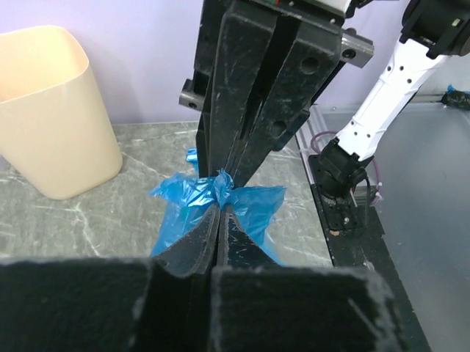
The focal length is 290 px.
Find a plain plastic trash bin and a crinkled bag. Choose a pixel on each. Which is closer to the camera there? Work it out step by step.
Plain plastic trash bin: pixel (57, 138), depth ~ 49.0 cm
Crinkled bag: pixel (189, 194), depth ~ 16.1 cm
Depths: 16.1 < 49.0
Closer: crinkled bag
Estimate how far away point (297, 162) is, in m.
0.698
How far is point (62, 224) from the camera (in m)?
0.582
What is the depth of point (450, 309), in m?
0.503
